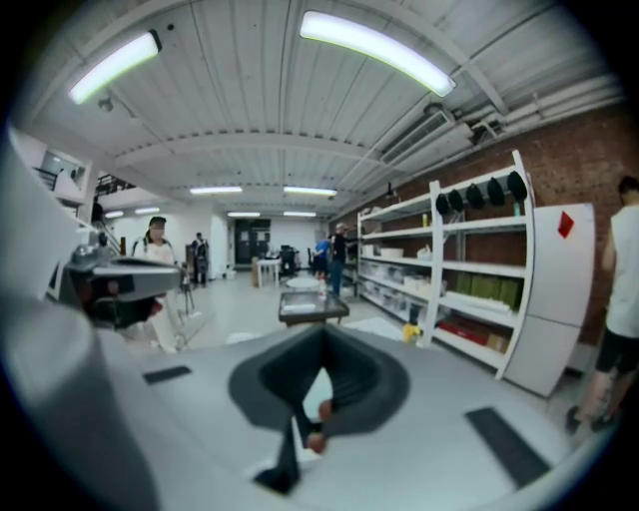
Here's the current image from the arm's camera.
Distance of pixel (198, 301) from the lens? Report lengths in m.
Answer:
2.641 m
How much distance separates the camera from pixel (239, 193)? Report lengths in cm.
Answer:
408.3 cm
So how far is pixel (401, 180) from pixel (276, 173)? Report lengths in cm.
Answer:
270.0 cm
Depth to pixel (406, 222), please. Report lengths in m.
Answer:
2.677 m
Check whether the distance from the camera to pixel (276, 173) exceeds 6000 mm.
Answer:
no
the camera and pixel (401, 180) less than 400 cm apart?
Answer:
yes
